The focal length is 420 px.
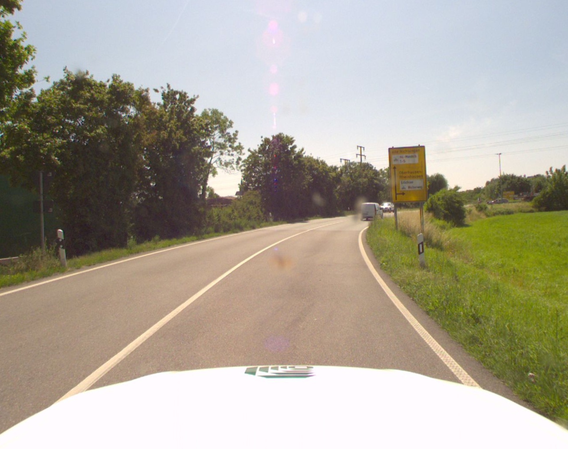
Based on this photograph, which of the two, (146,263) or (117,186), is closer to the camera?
(146,263)

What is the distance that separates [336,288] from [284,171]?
33014mm

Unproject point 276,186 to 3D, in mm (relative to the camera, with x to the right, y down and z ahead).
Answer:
(-855, -3801, 41780)

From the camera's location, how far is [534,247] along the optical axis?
75.3 feet

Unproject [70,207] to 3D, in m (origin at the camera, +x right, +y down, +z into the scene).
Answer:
(-7.91, -0.64, 15.34)

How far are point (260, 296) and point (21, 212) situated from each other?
2644 cm

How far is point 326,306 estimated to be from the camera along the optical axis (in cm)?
669

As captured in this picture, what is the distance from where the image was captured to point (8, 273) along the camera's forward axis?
9357 millimetres

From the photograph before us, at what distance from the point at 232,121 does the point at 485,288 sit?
23.6 metres

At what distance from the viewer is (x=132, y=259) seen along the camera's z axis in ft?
40.3

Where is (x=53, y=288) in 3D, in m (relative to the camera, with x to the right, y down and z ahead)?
(-4.36, 1.19, 7.89)

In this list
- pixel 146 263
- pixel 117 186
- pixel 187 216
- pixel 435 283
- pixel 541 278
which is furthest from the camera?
pixel 187 216

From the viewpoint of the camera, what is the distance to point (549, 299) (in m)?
9.45

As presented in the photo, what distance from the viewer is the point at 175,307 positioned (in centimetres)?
653

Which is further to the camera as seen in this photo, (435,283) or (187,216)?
(187,216)

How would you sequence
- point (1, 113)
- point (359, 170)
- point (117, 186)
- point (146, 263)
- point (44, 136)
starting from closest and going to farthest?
point (1, 113) < point (146, 263) < point (44, 136) < point (117, 186) < point (359, 170)

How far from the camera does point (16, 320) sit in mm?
5795

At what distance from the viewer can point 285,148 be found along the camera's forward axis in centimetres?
4143

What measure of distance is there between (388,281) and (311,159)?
44731mm

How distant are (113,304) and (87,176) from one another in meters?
9.80

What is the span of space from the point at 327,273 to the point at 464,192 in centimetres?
4547

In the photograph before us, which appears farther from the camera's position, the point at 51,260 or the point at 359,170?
the point at 359,170

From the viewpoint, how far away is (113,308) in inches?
250
